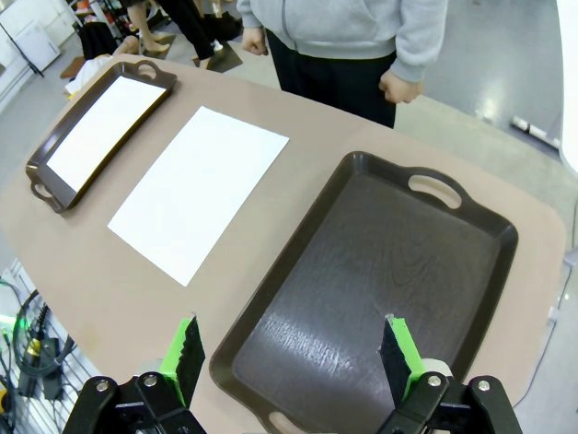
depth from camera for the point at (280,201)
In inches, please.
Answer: 19.9 inches
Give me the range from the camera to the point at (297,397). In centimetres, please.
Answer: 37.3 centimetres
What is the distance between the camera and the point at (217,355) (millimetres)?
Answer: 398 millimetres
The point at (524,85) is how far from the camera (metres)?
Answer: 1.643 metres
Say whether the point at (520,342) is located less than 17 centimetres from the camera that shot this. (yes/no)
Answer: no
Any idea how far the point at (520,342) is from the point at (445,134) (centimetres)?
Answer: 143.2 centimetres
